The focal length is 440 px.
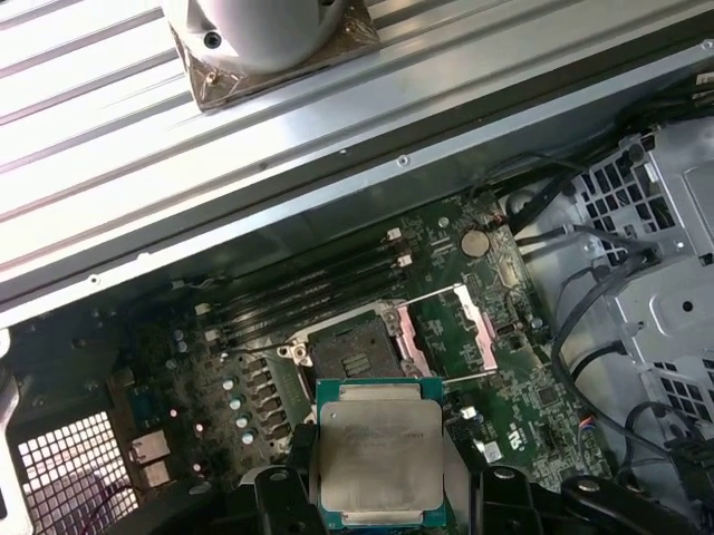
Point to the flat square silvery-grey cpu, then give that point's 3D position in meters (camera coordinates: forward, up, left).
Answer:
(380,459), at (0.154, -0.065, -0.009)

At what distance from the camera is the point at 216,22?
31.3cm

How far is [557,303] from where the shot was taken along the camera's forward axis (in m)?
0.338

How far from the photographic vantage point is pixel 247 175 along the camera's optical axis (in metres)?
0.364

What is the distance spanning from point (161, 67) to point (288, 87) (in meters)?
0.113

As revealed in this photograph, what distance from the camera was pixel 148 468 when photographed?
29.5cm

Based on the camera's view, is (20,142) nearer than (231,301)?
No

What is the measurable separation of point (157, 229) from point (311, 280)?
0.511 ft

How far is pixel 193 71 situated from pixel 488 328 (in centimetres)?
30.8

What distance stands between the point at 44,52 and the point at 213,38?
0.168 meters

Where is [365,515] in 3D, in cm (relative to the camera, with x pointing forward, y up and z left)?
(15.3, -8.5, -0.4)

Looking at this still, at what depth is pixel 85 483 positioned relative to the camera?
0.817 ft

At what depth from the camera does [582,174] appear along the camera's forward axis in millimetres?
324

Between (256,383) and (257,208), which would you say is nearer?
(257,208)

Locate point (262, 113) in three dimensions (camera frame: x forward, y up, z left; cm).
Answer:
(36.8, 13.3, 7.6)

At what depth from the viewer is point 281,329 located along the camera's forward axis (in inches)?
12.90

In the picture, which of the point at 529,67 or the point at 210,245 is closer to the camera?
the point at 210,245

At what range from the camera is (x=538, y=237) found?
34.3 centimetres
